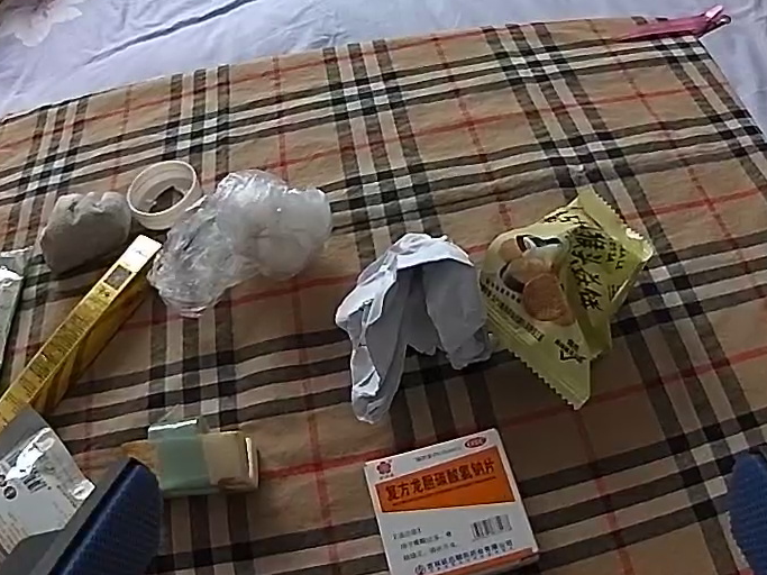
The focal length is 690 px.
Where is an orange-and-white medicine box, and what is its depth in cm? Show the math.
Location: (448, 505)
Endpoints: (379, 531), (519, 494)
Size in pixels = sqrt((519 - 379)^2 + (531 - 494)^2) = 145 px
Physical size ≈ 5.0 cm
Distance = focal length * physical size / size in pixels = 690 * 5.0 / 145 = 23.8 cm
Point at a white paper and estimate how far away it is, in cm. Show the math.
Location: (417, 298)
Endpoints: (353, 349), (477, 278)
Size in pixels = sqrt((477 - 353)^2 + (349 - 278)^2) = 143 px
Physical size ≈ 5.5 cm
Distance = focal length * physical size / size in pixels = 690 * 5.5 / 143 = 26.5 cm
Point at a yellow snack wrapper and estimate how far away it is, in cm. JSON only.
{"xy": [560, 277], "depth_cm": 25.4}
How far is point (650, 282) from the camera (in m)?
0.299
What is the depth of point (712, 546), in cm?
22.6
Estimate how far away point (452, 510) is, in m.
0.226
